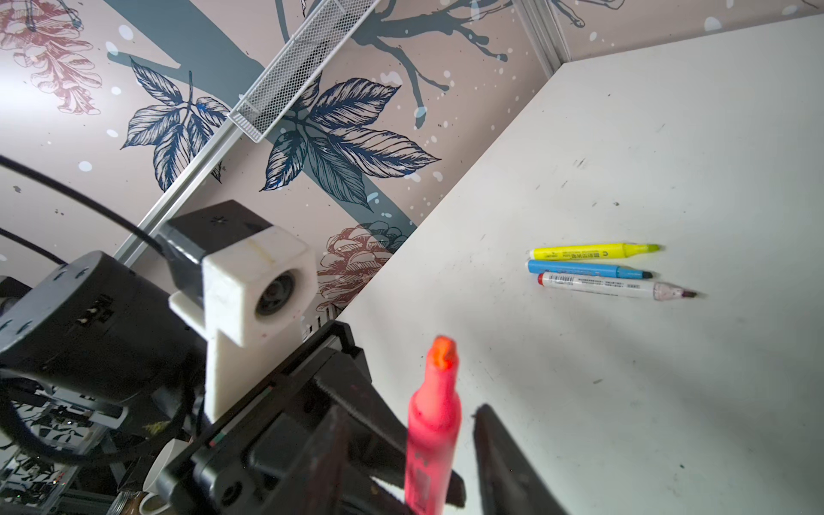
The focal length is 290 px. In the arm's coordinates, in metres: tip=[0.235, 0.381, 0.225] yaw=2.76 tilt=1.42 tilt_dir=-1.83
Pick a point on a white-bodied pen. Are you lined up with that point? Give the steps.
White-bodied pen: pixel (610, 286)
Going straight down, the gripper lands: below the picture
Offset right in the picture ≈ 0.094 m
Offset up in the picture ≈ 0.152 m
Picture right, in the arm's axes = (cos(yaw), sin(yaw)) = (cos(2.76), sin(2.76)) = (-0.928, 0.372)
Picture up, in the arm's axes = (-sin(yaw), cos(yaw)) = (-0.372, -0.928)
Move = offset right × picture right + offset up × picture up = 0.094 × (-0.928, 0.372) + 0.152 × (-0.372, -0.928) = (-0.144, -0.106) m
Target = tip + move = (0.235, 0.381) + (-0.144, -0.106) = (0.091, 0.275) m
Length of the move = √((-0.144)² + (-0.106)²) = 0.179 m
Lined up (within 0.02 m)? 0.179 ≥ 0.02, so no
